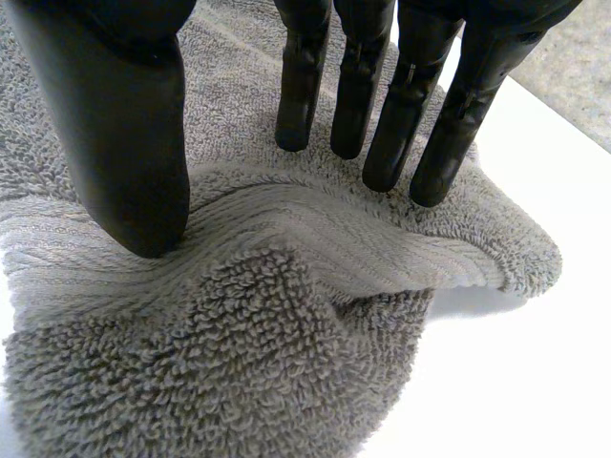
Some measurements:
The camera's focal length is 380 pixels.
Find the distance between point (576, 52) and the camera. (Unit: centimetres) 53.5
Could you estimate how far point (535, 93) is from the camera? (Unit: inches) 22.9
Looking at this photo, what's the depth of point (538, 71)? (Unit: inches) 22.5
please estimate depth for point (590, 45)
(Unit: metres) 0.522
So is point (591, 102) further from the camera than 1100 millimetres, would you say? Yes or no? no
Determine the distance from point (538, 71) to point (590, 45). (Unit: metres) 0.065
